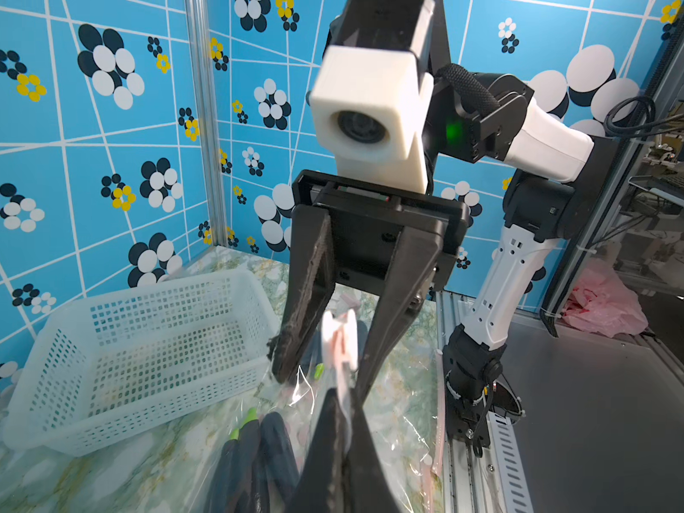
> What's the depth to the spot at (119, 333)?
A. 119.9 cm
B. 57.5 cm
B.
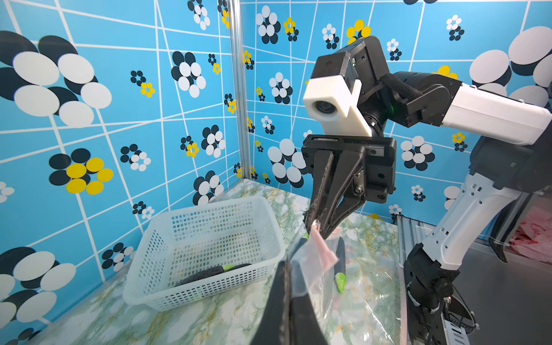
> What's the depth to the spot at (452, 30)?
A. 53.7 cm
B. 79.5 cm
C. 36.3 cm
A.
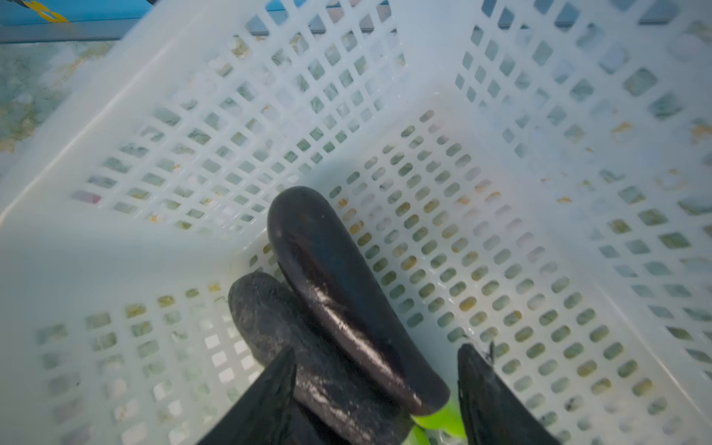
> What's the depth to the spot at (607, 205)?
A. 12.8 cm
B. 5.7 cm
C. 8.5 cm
A.
